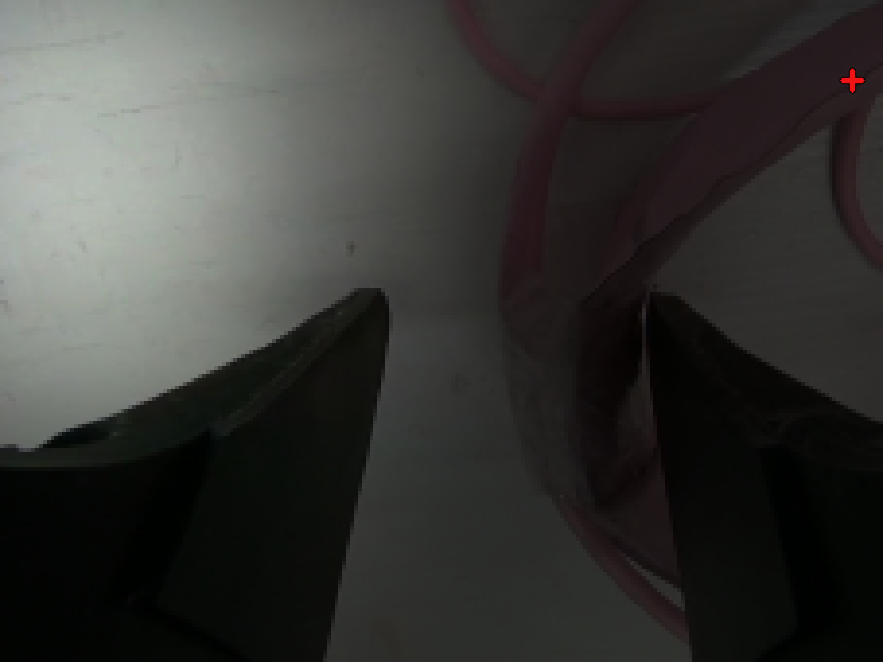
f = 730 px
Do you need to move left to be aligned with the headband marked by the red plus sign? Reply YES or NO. NO
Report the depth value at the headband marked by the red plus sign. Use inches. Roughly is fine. approx. 4 inches
